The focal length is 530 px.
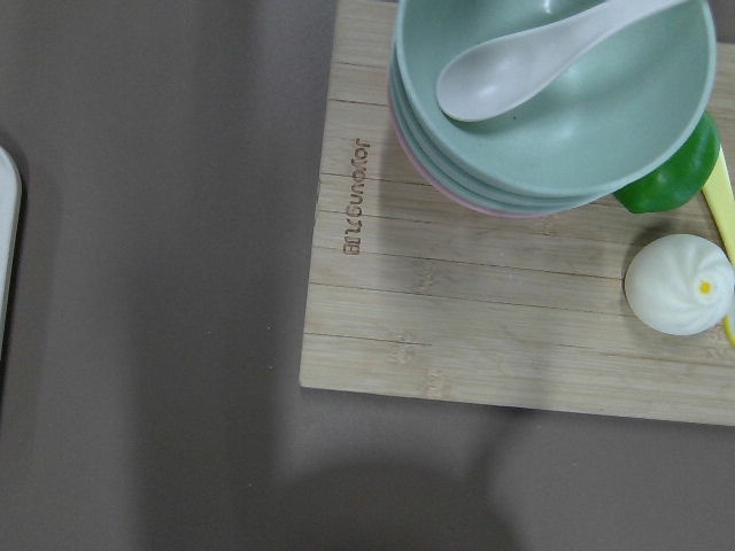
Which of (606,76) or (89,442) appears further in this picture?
(89,442)

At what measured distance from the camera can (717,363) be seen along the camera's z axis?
0.33 metres

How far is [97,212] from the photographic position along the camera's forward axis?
13.04 inches

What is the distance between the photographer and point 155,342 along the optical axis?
33.4cm

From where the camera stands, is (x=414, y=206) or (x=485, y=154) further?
(x=414, y=206)

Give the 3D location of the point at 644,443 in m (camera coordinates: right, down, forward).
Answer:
(0.177, 0.109, 0.340)

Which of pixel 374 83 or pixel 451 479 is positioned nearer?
pixel 374 83

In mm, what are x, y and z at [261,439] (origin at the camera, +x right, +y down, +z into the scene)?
(-68, 105, 337)

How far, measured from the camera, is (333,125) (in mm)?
318

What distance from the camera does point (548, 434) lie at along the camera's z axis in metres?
0.34

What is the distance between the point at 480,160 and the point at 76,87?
0.25 metres

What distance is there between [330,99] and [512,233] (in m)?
0.14

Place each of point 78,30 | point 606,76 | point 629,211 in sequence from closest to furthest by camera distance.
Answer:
point 606,76 < point 629,211 < point 78,30

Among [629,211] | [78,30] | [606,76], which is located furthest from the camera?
[78,30]

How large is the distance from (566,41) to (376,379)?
20.7 centimetres

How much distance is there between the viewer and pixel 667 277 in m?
0.30

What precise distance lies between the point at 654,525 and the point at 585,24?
12.10 inches

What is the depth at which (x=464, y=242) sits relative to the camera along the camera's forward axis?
322 millimetres

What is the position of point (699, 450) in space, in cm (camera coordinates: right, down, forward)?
(21.3, 11.4, 34.1)

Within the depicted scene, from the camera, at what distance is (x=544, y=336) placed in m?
0.33

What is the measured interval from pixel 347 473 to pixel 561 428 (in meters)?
0.14

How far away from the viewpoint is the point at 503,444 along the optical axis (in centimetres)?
33.9

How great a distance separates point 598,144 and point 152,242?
0.853ft
